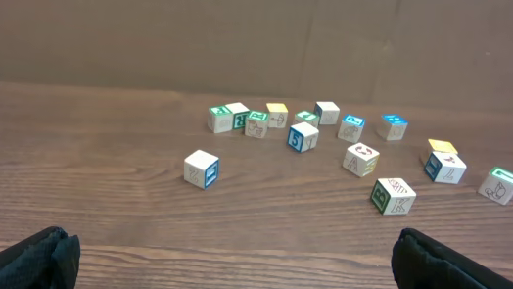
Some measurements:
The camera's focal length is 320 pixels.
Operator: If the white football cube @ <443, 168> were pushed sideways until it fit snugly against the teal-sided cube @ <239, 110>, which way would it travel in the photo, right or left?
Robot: left
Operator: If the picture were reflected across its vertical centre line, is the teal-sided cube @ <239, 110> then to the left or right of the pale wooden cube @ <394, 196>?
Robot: right
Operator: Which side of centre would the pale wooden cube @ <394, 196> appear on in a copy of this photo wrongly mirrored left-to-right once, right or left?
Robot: left
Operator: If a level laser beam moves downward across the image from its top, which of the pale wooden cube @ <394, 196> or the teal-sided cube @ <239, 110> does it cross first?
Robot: the teal-sided cube
